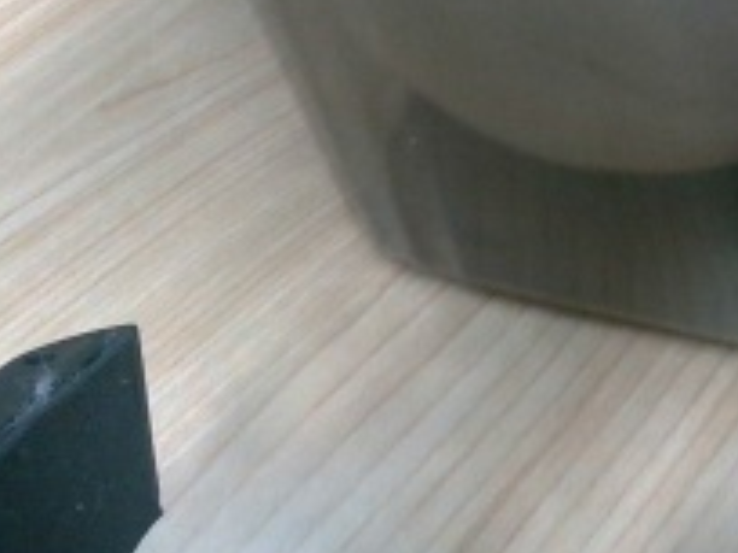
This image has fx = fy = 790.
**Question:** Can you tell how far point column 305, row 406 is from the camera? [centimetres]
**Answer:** Roughly 15.6 cm.

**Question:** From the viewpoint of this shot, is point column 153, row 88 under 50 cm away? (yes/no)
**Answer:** Yes.

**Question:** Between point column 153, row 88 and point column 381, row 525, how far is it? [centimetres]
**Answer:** Roughly 13.5 cm.

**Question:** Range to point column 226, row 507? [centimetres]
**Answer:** Roughly 14.7 cm.

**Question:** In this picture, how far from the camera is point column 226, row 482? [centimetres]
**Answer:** Roughly 15.0 cm.

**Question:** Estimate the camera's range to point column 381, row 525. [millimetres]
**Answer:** Roughly 140 mm.

